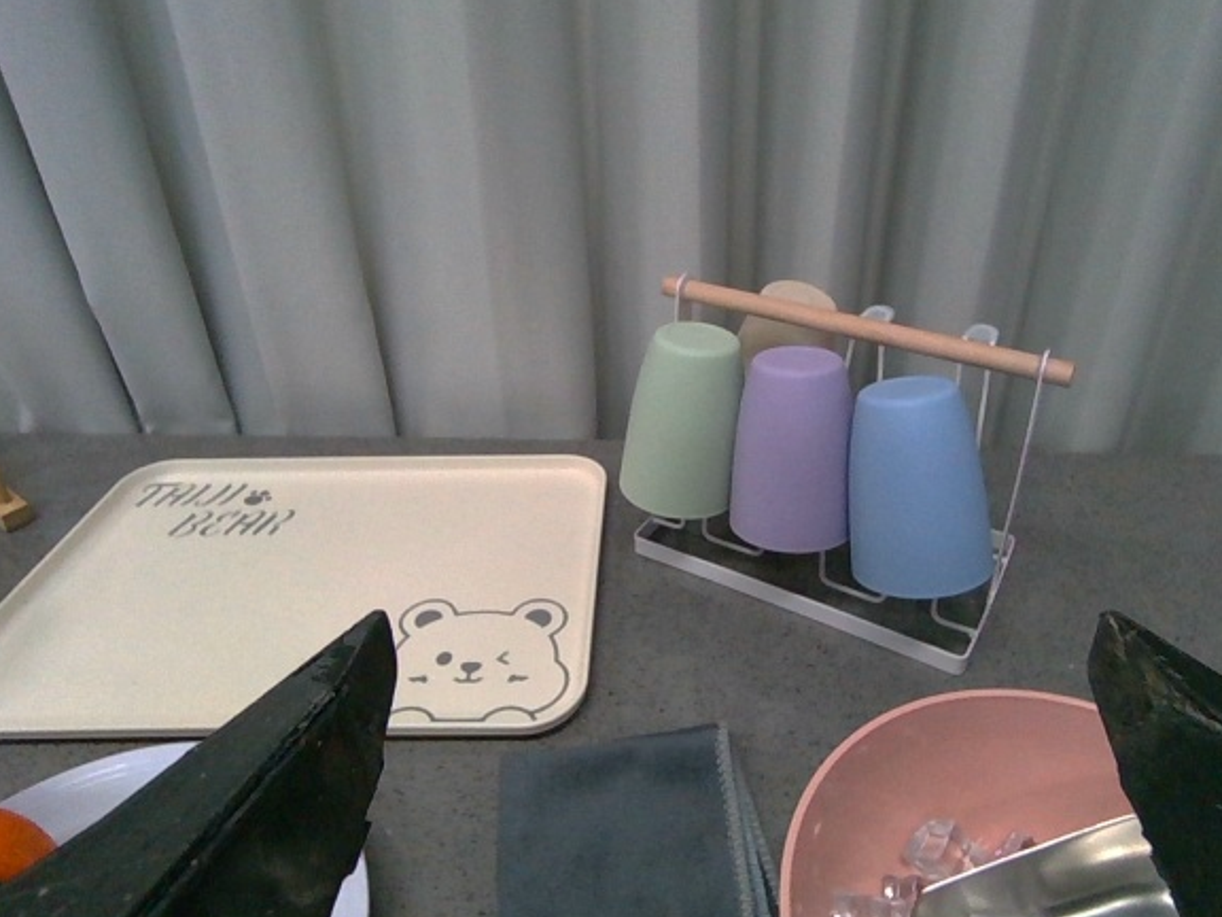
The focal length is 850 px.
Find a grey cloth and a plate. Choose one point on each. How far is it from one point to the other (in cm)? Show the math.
Grey cloth: at (629, 837), depth ≈ 39.1 cm
Plate: at (73, 799), depth ≈ 39.2 cm
Offset in the image plane ≈ 26.1 cm
Depth offset = 39.2 - 39.1 = 0.1 cm
Total distance = √(offset in the image plane² + depth offset²) = √(26.1² + 0.1²) = 26.1 cm
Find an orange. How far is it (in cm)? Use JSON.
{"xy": [11, 841], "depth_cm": 35.3}
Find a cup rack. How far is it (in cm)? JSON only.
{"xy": [936, 633], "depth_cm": 50.5}
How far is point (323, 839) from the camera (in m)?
0.083
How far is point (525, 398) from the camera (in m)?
0.712
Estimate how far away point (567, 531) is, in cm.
61.0
